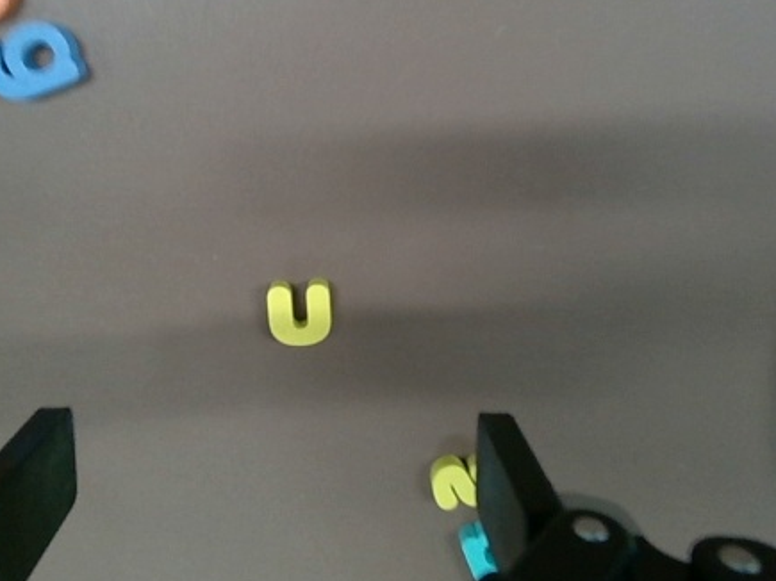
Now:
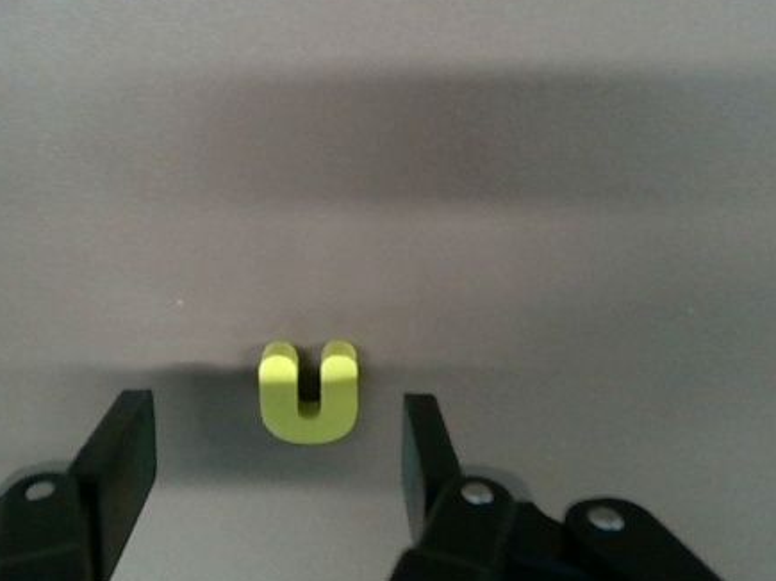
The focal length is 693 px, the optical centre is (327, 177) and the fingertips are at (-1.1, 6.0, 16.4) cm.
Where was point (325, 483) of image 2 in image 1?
[313, 376]
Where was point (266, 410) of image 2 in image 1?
[272, 324]
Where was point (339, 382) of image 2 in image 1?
[319, 302]
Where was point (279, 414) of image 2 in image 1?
[280, 326]
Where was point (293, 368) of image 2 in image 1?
[289, 295]
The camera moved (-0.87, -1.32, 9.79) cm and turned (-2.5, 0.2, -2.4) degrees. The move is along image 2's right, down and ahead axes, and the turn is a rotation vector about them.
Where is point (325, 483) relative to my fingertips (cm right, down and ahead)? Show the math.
Same point in image 1: (313, 376)
Lens distortion: small
Without the rotation = (313, 376) rotated by (2.5, -0.2, 2.4) degrees = (303, 343)
Parallax in y = 343 - 483 = -140 px
Pixels from centre = 343 - 177 = 166 px
Depth = (focal length · move down - pixels from centre · move ahead) / parallax = (693 · (-1.32) - 166 · 9.79) / (-140) = (-914.76 - 1625.14) / (-140) = -2539.9 / (-140) = 18.1 cm
Right of the camera = (x - centre x) · depth / focal length = (325 - 327) · 18.1 / 693 = -0.1 cm
Down from the camera = (y - centre y) · depth / focal length = (483 - 177) · 18.1 / 693 = 8.0 cm
Offset = (right, down, depth) - fingertips = (-0.1, 8.0, 18.1) - (-1.1, 6.0, 16.4) = (1.0, 2.0, 1.7) cm
Would the fingertips close on that exact spot? no
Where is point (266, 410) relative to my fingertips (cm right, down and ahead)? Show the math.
Same point in image 1: (272, 324)
Lens distortion: small
Without the rotation = (272, 324) rotated by (2.5, -0.2, 2.4) degrees = (265, 290)
Parallax in y = 290 - 410 = -120 px
Pixels from centre = 290 - 177 = 113 px
Depth = (focal length · move down - pixels from centre · move ahead) / parallax = (693 · (-1.32) - 113 · 9.79) / (-120) = (-914.76 - 1106.27) / (-120) = -2021.03 / (-120) = 16.8 cm
Right of the camera = (x - centre x) · depth / focal length = (266 - 327) · 16.8 / 693 = -1.5 cm
Down from the camera = (y - centre y) · depth / focal length = (410 - 177) · 16.8 / 693 = 5.6 cm
Offset = (right, down, depth) - fingertips = (-1.5, 5.6, 16.8) - (-1.1, 6.0, 16.4) = (-0.4, -0.4, 0.4) cm
Would the fingertips close on that exact spot? yes
